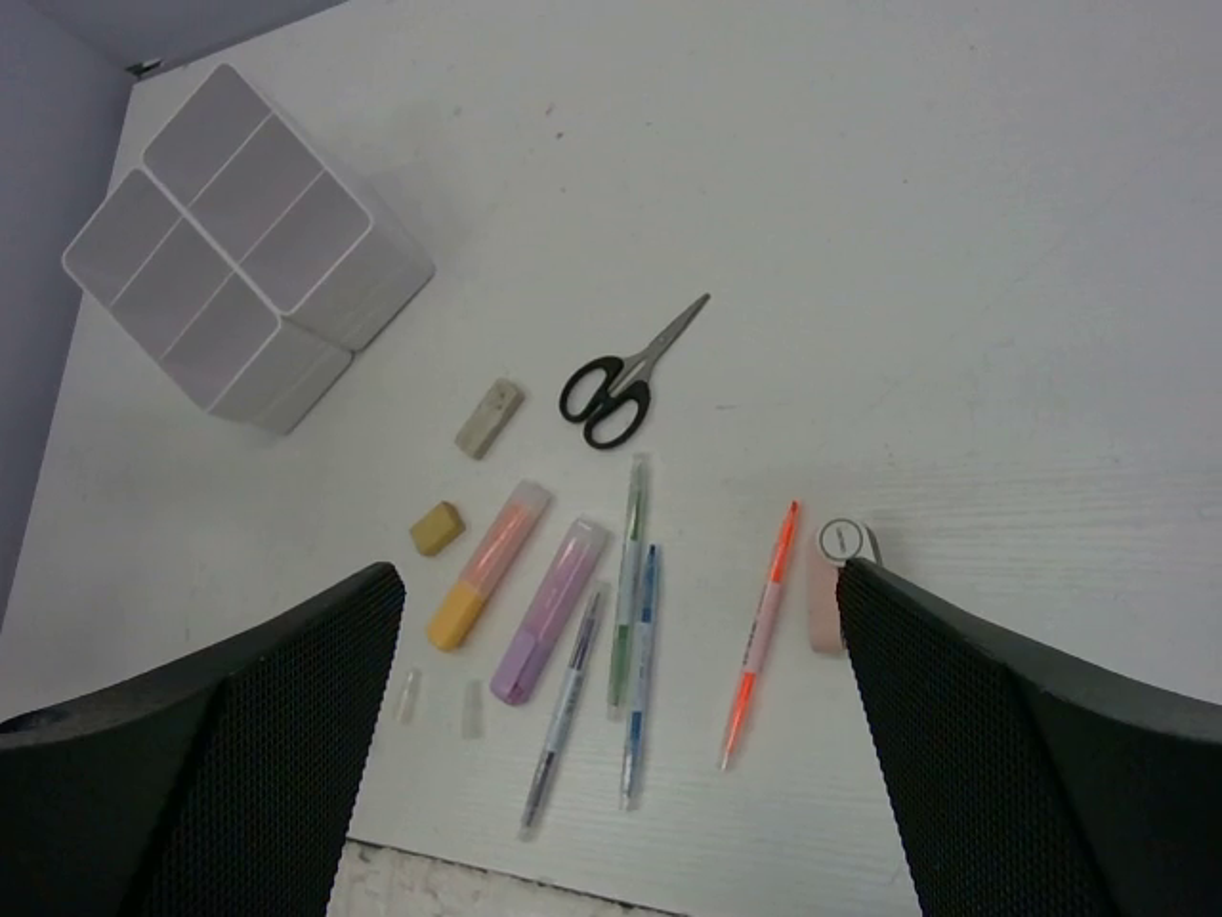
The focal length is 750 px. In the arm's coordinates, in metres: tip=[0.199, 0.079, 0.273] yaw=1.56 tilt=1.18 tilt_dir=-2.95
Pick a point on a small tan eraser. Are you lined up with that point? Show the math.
Small tan eraser: pixel (440, 526)
Going straight down, the gripper lands at: (856, 625)
Offset right in the image ≈ -0.257 m
Offset up in the image ≈ 0.067 m
Image right, in the arm's axes = (cos(yaw), sin(yaw)) = (cos(1.56), sin(1.56)) = (0.011, 1.000)
Image up, in the arm's axes = (-sin(yaw), cos(yaw)) = (-1.000, 0.011)
Move = offset right × image right + offset up × image up = -0.257 × (0.011, 1.000) + 0.067 × (-1.000, 0.011) = (-0.070, -0.256) m
Target = tip + move = (0.199, 0.079) + (-0.070, -0.256) = (0.129, -0.177) m
Distance to move = √((-0.070)² + (-0.256)²) = 0.265 m
Lined up (within 0.02 m)? 0.265 ≥ 0.02, so no
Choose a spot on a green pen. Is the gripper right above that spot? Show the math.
Green pen: pixel (638, 486)
Going straight down, the gripper lands at: (856, 625)
Offset right in the image ≈ -0.119 m
Offset up in the image ≈ 0.083 m
Image right, in the arm's axes = (cos(yaw), sin(yaw)) = (cos(1.56), sin(1.56)) = (0.011, 1.000)
Image up, in the arm's axes = (-sin(yaw), cos(yaw)) = (-1.000, 0.011)
Move = offset right × image right + offset up × image up = -0.119 × (0.011, 1.000) + 0.083 × (-1.000, 0.011) = (-0.084, -0.118) m
Target = tip + move = (0.199, 0.079) + (-0.084, -0.118) = (0.115, -0.039) m
Distance to move = √((-0.084)² + (-0.118)²) = 0.145 m
Lined up (within 0.02 m)? 0.145 ≥ 0.02, so no
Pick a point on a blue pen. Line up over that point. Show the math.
Blue pen: pixel (642, 640)
Going straight down, the gripper lands at: (856, 625)
Offset right in the image ≈ -0.116 m
Offset up in the image ≈ -0.006 m
Image right, in the arm's axes = (cos(yaw), sin(yaw)) = (cos(1.56), sin(1.56)) = (0.011, 1.000)
Image up, in the arm's axes = (-sin(yaw), cos(yaw)) = (-1.000, 0.011)
Move = offset right × image right + offset up × image up = -0.116 × (0.011, 1.000) + (-0.006) × (-1.000, 0.011) = (0.005, -0.116) m
Target = tip + move = (0.199, 0.079) + (0.005, -0.116) = (0.204, -0.037) m
Distance to move = √(0.005² + (-0.116)²) = 0.116 m
Lined up before moving (within 0.02 m)? 0.116 ≥ 0.02, so no
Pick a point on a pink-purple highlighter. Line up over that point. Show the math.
Pink-purple highlighter: pixel (520, 669)
Going straight down, the gripper lands at: (856, 625)
Offset right in the image ≈ -0.189 m
Offset up in the image ≈ -0.023 m
Image right, in the arm's axes = (cos(yaw), sin(yaw)) = (cos(1.56), sin(1.56)) = (0.011, 1.000)
Image up, in the arm's axes = (-sin(yaw), cos(yaw)) = (-1.000, 0.011)
Move = offset right × image right + offset up × image up = -0.189 × (0.011, 1.000) + (-0.023) × (-1.000, 0.011) = (0.021, -0.189) m
Target = tip + move = (0.199, 0.079) + (0.021, -0.189) = (0.220, -0.110) m
Distance to move = √(0.021² + (-0.189)²) = 0.190 m
Lined up before moving (within 0.02 m)? 0.190 ≥ 0.02, so no
